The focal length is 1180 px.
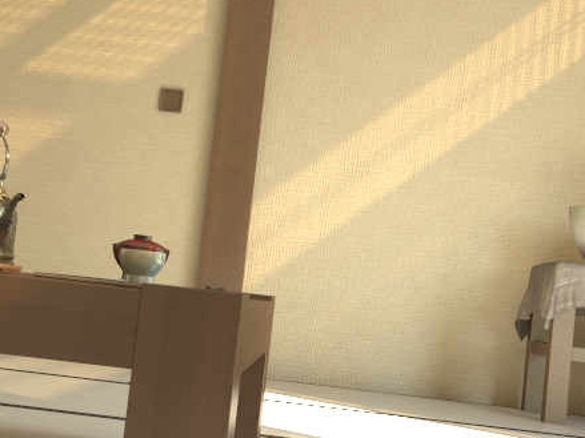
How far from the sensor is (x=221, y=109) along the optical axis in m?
5.04

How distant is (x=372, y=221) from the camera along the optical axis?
507cm

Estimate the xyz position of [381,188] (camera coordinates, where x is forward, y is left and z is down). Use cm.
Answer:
(508, -38, -13)

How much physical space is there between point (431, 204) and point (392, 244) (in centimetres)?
24

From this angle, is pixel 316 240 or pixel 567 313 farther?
pixel 316 240

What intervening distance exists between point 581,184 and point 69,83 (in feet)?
7.39

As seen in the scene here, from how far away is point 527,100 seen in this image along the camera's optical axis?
509 cm

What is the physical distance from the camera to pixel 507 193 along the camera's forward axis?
506 centimetres

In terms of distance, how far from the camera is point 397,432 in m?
3.43

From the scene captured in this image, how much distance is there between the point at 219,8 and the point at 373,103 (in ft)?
2.61

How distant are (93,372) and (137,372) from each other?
2.87 meters

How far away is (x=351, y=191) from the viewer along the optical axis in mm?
5082

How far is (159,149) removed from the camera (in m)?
5.12

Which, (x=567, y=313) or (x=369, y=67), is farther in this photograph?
(x=369, y=67)

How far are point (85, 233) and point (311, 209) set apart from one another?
0.98m

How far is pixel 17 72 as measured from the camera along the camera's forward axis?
516cm

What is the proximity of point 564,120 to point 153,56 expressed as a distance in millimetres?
1794

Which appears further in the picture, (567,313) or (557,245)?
(557,245)

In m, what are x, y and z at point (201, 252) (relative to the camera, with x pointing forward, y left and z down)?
(5.00, 0.38, 0.14)

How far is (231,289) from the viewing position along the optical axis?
16.4ft

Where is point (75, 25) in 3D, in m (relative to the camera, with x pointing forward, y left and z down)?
(5.17, 0.96, -0.85)
